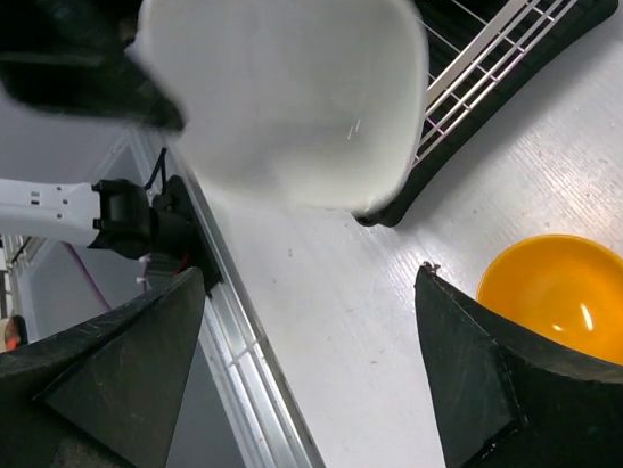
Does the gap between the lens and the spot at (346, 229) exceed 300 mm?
yes
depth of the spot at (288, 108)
181 mm
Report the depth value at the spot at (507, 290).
350 mm
